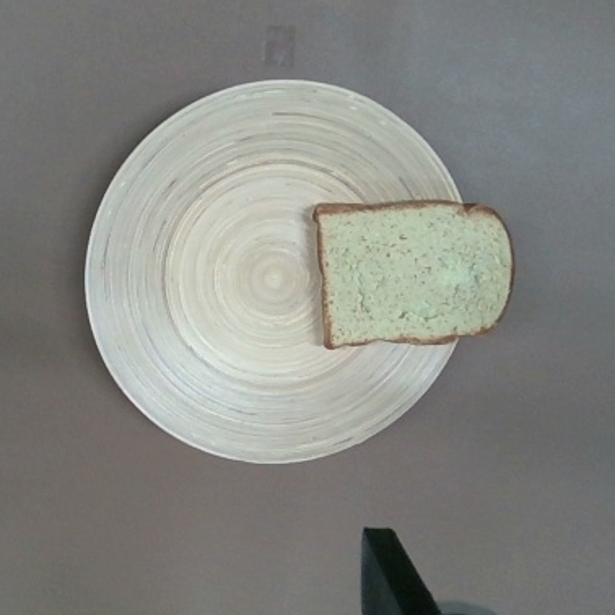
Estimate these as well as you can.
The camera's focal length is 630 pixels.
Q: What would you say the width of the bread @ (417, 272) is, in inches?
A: 5.5 in
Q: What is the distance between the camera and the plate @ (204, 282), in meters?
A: 0.512 m
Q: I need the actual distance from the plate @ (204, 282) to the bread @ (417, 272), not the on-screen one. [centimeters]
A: 16.6 cm
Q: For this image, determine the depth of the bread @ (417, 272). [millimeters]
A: 478 mm
